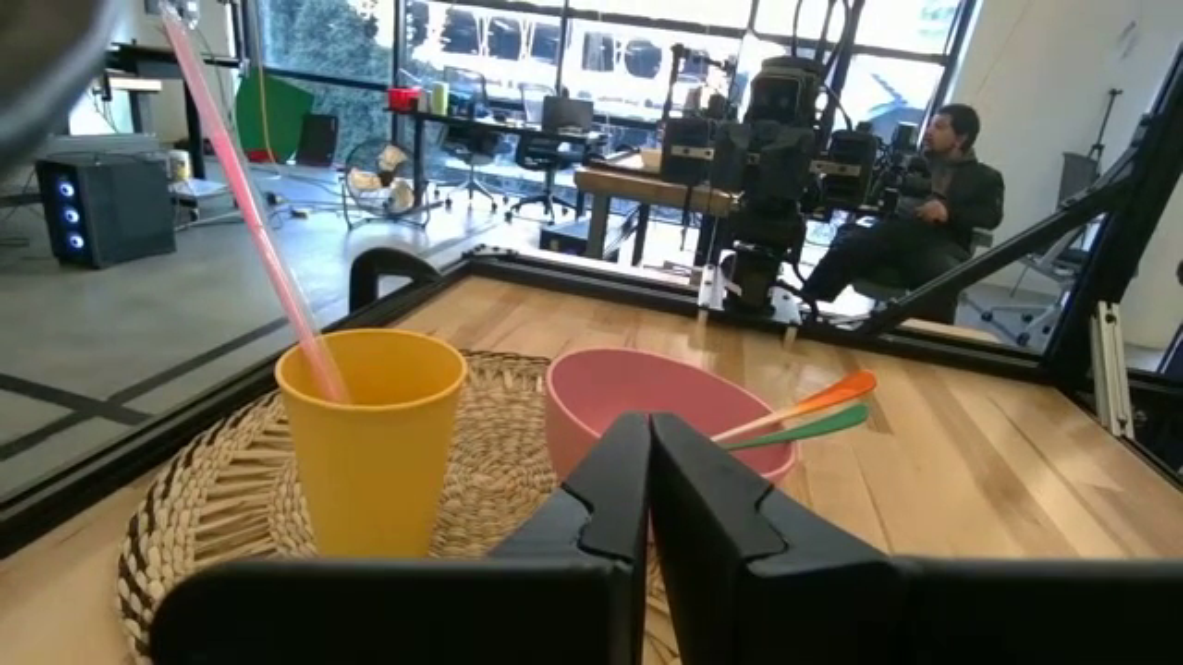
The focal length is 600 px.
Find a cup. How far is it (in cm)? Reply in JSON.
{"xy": [372, 442], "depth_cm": 25.6}
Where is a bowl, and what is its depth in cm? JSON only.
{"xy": [605, 381], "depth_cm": 40.5}
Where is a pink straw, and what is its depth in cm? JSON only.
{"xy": [292, 302], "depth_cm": 24.7}
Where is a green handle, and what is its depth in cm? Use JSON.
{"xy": [853, 414], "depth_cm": 34.3}
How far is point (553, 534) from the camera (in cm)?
6.3
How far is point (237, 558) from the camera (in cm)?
30.1
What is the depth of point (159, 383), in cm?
203.0
